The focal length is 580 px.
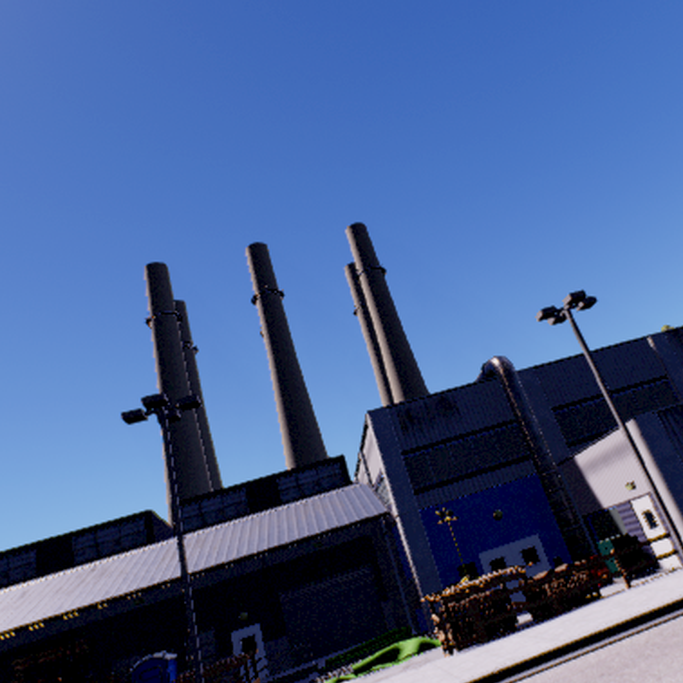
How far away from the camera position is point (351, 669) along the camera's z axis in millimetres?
23134

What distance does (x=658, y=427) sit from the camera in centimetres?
2000

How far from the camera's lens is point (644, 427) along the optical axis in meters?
20.0

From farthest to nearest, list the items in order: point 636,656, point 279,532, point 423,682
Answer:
point 279,532
point 423,682
point 636,656

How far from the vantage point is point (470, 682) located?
518 inches

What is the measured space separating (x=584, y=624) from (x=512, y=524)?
1165 cm

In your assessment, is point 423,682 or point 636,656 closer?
point 636,656

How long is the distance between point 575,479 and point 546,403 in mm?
4083

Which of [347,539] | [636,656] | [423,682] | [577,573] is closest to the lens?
[636,656]

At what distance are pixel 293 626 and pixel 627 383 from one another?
21.8 m

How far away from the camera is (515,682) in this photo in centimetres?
1280

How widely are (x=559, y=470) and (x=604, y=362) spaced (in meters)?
6.71

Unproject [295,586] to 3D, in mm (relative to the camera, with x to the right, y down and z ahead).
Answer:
(-2307, 13135, 32350)

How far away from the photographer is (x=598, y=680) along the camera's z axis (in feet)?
34.9

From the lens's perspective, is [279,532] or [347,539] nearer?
[279,532]

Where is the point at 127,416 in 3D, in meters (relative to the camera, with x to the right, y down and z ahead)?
(-6.93, 2.44, 19.95)

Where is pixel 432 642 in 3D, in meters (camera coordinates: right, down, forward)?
(3.48, 11.13, 21.93)

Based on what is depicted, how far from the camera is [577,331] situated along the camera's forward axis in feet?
71.2

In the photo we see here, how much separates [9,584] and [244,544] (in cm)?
1573

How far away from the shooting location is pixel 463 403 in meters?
28.9

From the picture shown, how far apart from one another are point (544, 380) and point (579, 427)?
9.37ft

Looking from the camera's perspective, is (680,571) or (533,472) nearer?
(680,571)

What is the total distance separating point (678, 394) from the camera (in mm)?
29069
